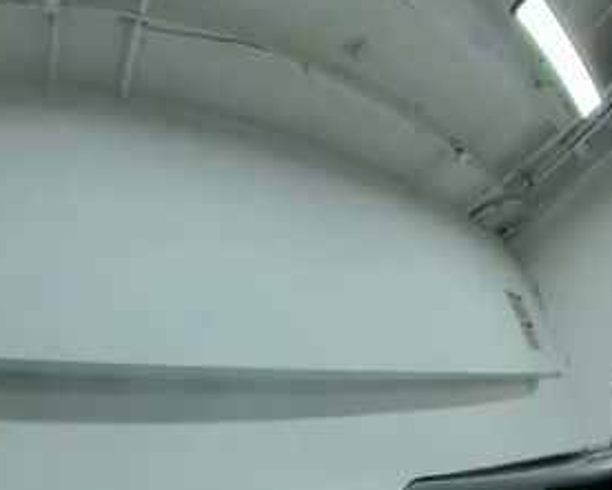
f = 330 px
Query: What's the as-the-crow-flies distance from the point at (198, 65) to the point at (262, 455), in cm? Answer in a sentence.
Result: In the real scene, the point at (198, 65) and the point at (262, 455) are separated by 196.5 centimeters, point to point.
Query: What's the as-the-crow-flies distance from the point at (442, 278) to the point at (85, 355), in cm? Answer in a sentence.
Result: In the real scene, the point at (442, 278) and the point at (85, 355) are separated by 217.5 centimeters, point to point.
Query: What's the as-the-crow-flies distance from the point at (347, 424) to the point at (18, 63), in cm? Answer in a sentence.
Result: In the real scene, the point at (347, 424) and the point at (18, 63) are separated by 241.2 centimeters, point to point.
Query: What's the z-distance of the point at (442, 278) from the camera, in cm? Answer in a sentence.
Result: The range from the camera to the point at (442, 278) is 231.9 centimeters.
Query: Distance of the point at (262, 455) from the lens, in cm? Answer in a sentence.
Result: The estimated depth of the point at (262, 455) from the camera is 101.9 centimeters.
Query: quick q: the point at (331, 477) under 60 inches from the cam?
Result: yes
